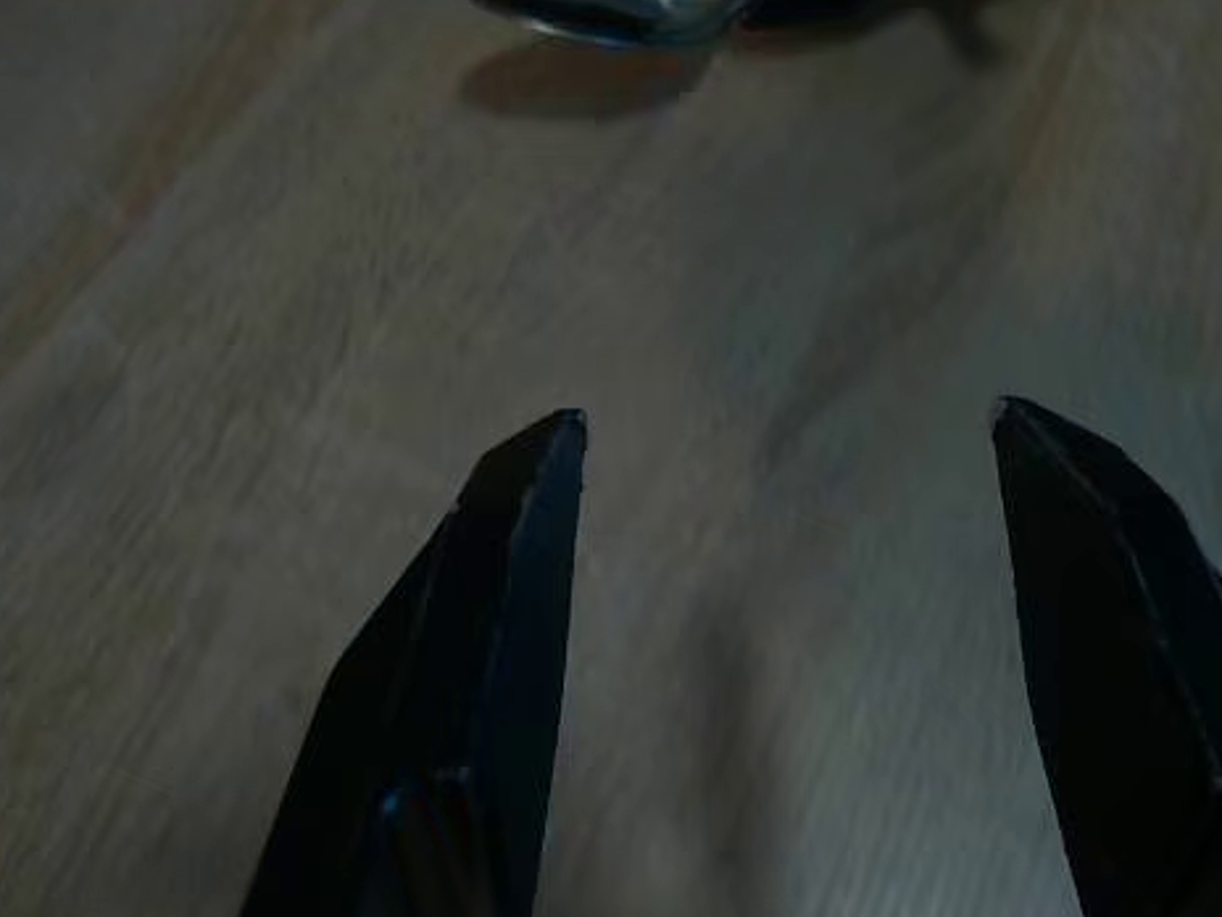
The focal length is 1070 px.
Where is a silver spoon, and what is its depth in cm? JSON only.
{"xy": [612, 14], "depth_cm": 26.4}
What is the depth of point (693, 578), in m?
0.198
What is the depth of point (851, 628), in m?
0.194
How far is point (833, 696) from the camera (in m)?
0.187
